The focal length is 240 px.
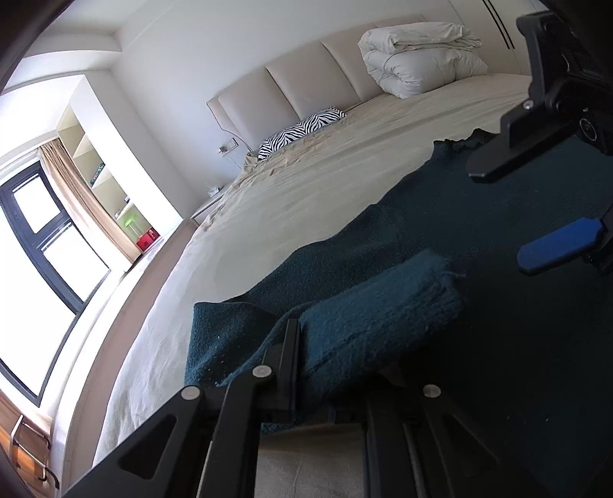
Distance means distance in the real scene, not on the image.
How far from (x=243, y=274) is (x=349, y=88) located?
1.582m

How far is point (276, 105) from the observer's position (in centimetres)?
135.8

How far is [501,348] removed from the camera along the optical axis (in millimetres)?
91

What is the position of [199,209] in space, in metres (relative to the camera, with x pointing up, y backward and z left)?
(0.442, -1.679, 0.841)

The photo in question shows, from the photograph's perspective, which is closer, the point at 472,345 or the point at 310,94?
the point at 472,345

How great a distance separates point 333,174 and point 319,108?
1280 millimetres

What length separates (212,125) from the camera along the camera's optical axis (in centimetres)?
150.1

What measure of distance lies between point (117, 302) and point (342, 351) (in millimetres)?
1491

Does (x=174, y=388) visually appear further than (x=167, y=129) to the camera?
No

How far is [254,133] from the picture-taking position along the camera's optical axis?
147.1cm

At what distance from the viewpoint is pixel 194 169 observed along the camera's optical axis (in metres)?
1.733

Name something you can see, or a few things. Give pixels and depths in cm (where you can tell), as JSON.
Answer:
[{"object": "dark teal sweater", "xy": [479, 230]}, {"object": "zebra pillow", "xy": [302, 132], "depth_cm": 122.4}, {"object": "folded white duvet", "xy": [417, 57]}, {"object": "beige bed", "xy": [307, 172]}]

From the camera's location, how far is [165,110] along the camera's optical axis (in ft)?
4.491

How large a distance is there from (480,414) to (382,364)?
7.7 cm

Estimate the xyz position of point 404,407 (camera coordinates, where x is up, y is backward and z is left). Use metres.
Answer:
(-0.046, -0.062, -0.032)

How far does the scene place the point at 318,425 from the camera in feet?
0.401

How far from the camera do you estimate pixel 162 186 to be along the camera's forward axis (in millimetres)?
1489

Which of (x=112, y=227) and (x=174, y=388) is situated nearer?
(x=174, y=388)
